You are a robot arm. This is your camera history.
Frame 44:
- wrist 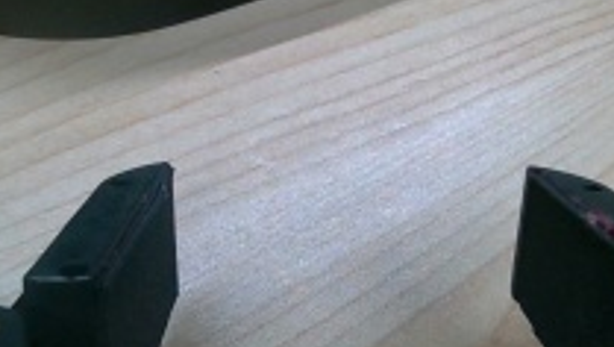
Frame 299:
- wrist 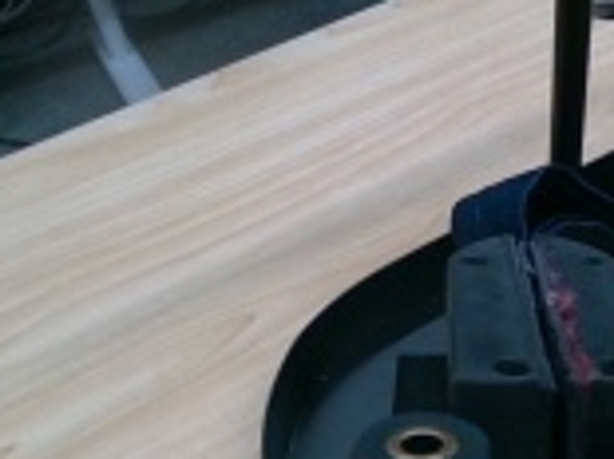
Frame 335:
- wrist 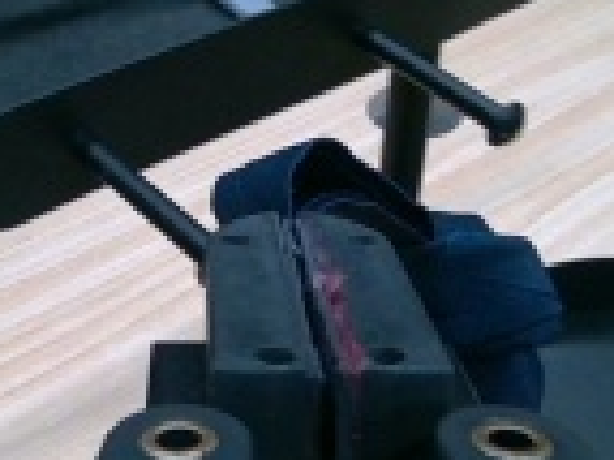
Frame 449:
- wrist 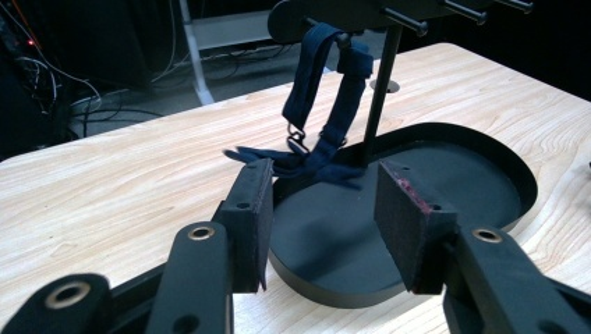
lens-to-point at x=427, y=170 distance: 0.36 m
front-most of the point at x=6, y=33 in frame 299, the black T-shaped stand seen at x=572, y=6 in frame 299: the black T-shaped stand seen at x=572, y=6 in frame 299
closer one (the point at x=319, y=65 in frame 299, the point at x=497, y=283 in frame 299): the point at x=497, y=283 in frame 299
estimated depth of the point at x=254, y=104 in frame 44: 0.14 m
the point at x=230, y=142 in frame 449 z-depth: 0.40 m
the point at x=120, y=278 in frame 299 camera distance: 0.38 m
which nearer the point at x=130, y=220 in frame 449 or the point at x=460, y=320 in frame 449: the point at x=460, y=320 in frame 449
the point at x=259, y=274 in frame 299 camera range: 0.37 m
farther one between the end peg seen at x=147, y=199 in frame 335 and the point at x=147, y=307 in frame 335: the point at x=147, y=307 in frame 335
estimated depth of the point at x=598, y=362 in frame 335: 0.37 m
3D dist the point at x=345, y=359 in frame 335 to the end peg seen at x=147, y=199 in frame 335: 0.08 m
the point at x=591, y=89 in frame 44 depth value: 0.15 m
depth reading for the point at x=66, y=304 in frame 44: 0.07 m
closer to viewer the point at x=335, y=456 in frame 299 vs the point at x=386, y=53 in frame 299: the point at x=335, y=456 in frame 299
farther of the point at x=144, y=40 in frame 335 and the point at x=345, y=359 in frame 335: the point at x=144, y=40 in frame 335
